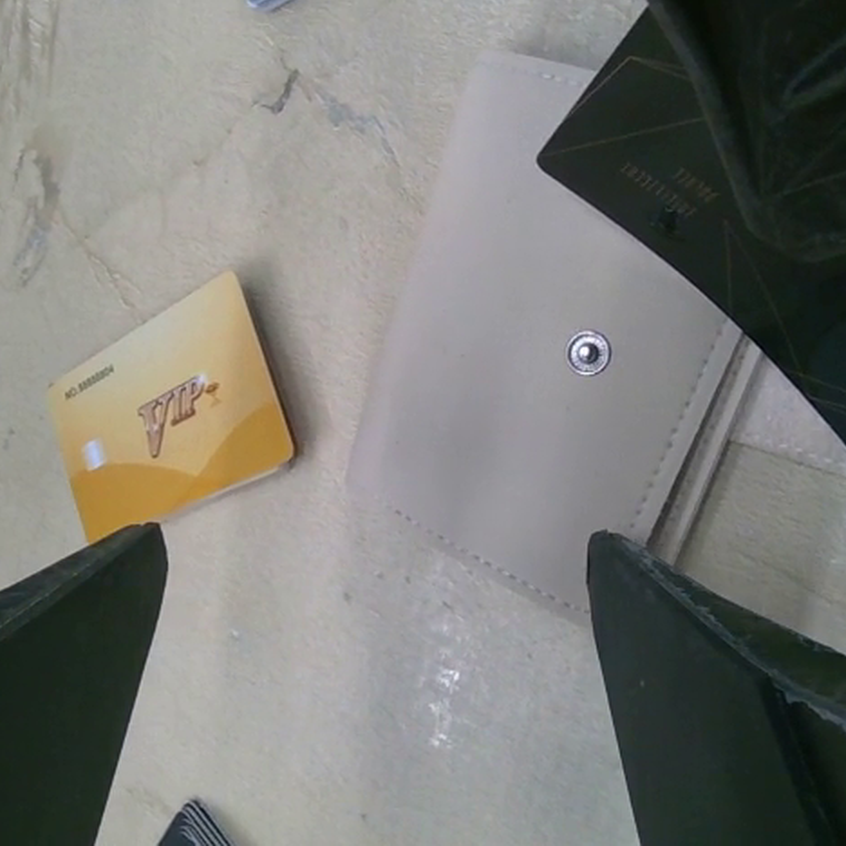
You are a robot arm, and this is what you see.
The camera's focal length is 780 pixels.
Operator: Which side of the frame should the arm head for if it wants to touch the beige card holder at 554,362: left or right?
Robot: Right
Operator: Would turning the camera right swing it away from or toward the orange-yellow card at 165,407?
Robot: Away from
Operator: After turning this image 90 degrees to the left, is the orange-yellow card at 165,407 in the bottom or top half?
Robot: Bottom
